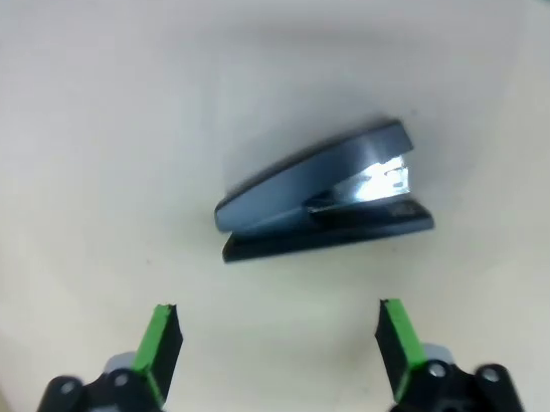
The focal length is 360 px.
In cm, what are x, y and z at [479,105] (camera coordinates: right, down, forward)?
(12.7, -6.3, 19.4)

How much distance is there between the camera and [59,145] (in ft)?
0.721

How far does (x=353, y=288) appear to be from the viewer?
23.5cm

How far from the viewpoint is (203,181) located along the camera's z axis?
8.69 inches

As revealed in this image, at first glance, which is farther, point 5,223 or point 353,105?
point 5,223

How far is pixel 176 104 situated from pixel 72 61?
8.3cm

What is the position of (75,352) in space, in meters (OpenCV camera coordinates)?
(-0.181, 0.133, 0.275)

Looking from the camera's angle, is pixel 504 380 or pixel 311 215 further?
pixel 311 215

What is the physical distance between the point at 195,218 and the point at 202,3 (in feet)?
0.443

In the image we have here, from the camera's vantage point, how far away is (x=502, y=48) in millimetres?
182

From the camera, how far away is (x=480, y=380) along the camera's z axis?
3.32 inches

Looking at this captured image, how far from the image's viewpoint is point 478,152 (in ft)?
0.664

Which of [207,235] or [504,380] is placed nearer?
[504,380]

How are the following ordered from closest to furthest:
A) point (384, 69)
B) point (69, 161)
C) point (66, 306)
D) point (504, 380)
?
point (504, 380) → point (384, 69) → point (69, 161) → point (66, 306)

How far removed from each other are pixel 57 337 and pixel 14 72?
22.9 cm

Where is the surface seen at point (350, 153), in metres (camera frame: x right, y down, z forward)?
(0.039, -0.027, 0.183)

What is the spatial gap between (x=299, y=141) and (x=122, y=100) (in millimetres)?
114

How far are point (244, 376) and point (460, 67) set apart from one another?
0.882 feet

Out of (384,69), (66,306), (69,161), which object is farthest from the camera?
(66,306)

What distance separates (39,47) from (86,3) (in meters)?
0.048

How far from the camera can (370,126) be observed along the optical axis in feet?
0.669

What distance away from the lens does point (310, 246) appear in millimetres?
196

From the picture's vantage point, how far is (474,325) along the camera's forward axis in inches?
9.36
